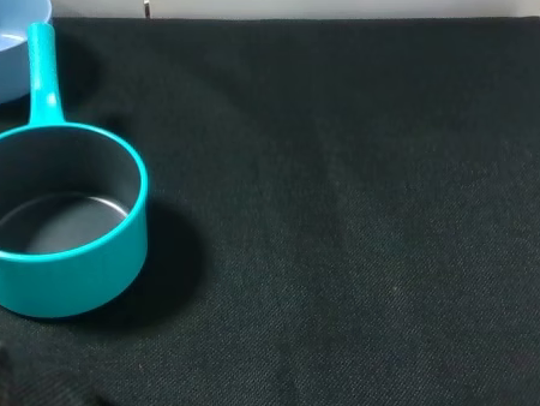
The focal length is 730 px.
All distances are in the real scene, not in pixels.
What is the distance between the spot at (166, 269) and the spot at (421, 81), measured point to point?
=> 11.5 inches.
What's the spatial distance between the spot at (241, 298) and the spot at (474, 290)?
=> 5.9 inches.
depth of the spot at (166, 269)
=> 18.4 inches.
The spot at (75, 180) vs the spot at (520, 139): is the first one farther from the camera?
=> No.
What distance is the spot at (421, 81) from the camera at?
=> 24.6 inches.
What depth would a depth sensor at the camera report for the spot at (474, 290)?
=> 18.4 inches.
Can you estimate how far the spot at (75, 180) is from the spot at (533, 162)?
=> 13.3 inches.
